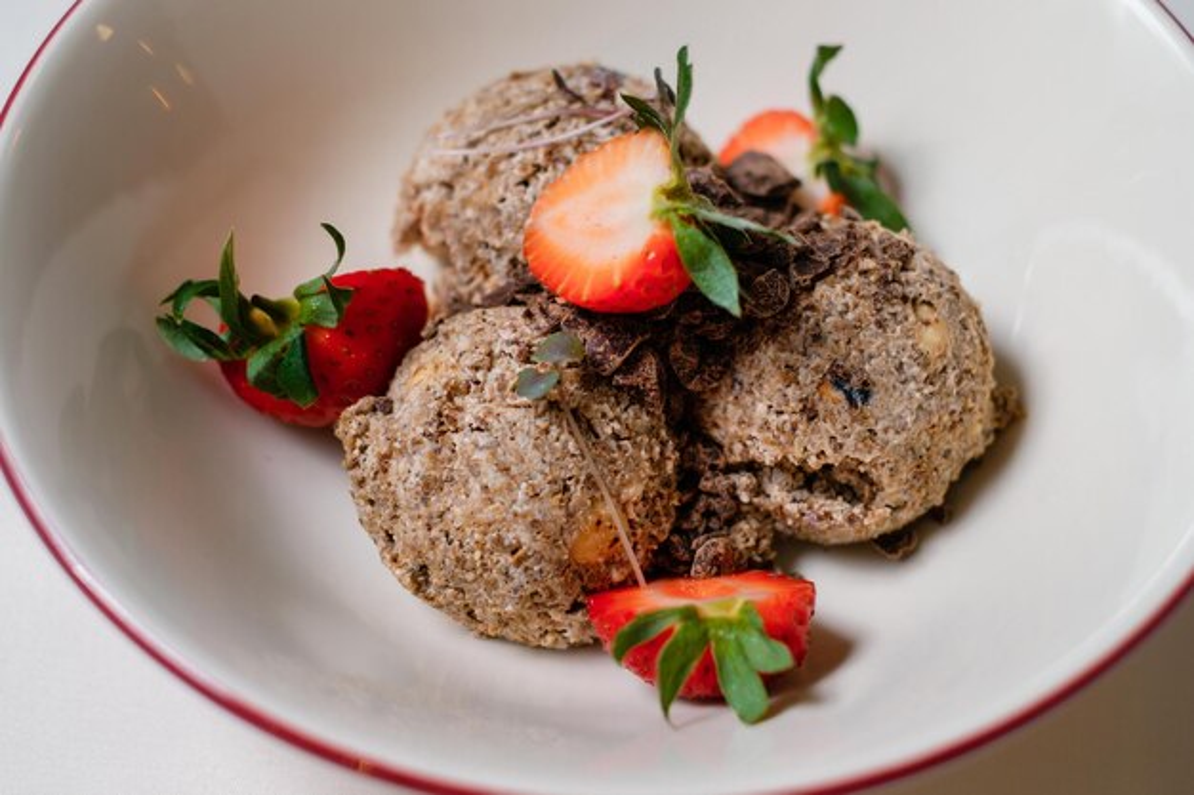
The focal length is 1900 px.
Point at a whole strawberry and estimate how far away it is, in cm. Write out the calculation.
Pixel: (302, 336)
Edge pixels: (163, 338), (418, 334)
Size in pixels = √((418 - 163)² + (338 - 334)²) = 255 px
True size ≈ 4.5 cm
Distance from the camera = focal length × true size / size in pixels = 1900 × 4.5 / 255 = 33.5 cm
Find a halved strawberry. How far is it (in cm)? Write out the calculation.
Pixel: (708, 633)
Edge pixels: (597, 633), (807, 633)
Size in pixels = 807 - 597 = 210 px
True size ≈ 3.3 cm
Distance from the camera = focal length × true size / size in pixels = 1900 × 3.3 / 210 = 29.9 cm
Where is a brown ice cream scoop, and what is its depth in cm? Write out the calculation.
Pixel: (504, 483)
Edge pixels: (393, 387), (626, 582)
Size in pixels = √((626 - 393)² + (582 - 387)²) = 304 px
True size ≈ 5.0 cm
Distance from the camera = focal length × true size / size in pixels = 1900 × 5.0 / 304 = 31.2 cm
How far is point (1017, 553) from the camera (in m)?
0.318
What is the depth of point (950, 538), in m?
0.332
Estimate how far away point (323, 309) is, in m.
0.326
